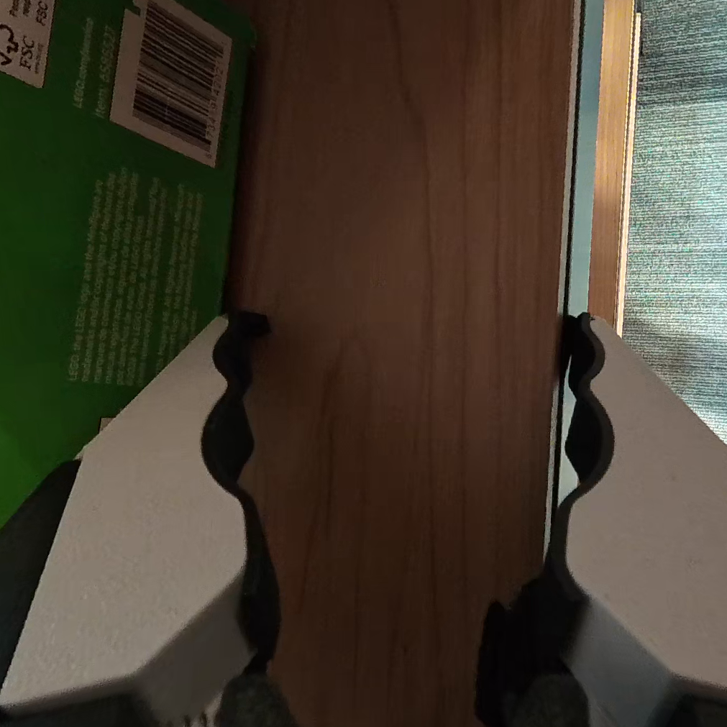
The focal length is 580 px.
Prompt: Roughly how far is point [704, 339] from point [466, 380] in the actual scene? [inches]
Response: 47.4 in

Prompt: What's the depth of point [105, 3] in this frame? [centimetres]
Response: 12.2 cm

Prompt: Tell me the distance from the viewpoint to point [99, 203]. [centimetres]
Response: 12.3 cm

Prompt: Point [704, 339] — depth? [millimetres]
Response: 1120 mm

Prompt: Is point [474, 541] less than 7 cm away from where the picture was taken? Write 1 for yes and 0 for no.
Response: 0

